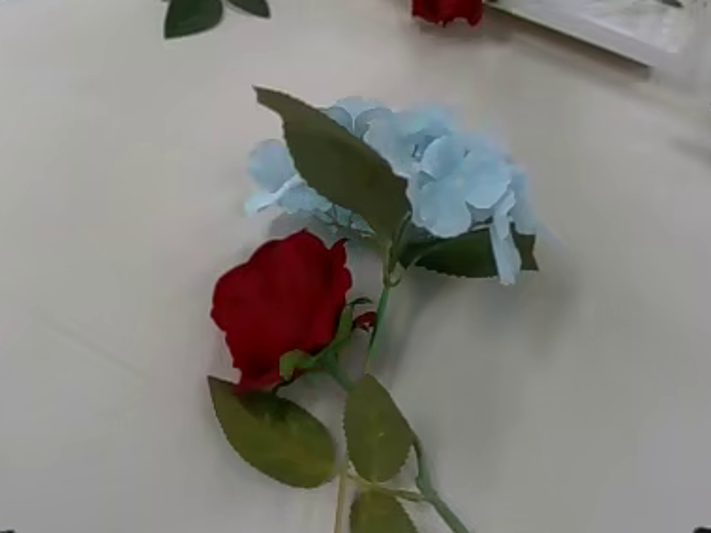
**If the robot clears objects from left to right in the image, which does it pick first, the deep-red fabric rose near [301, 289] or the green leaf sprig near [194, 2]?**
the green leaf sprig

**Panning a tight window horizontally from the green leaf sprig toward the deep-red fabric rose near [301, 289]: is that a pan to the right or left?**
right

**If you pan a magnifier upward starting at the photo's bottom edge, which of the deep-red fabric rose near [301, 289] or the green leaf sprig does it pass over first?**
the deep-red fabric rose

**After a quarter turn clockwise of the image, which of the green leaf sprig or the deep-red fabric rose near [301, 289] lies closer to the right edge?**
the green leaf sprig

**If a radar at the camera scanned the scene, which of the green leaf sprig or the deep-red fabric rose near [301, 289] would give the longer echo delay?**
the green leaf sprig

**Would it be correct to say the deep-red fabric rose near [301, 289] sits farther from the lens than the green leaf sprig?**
no

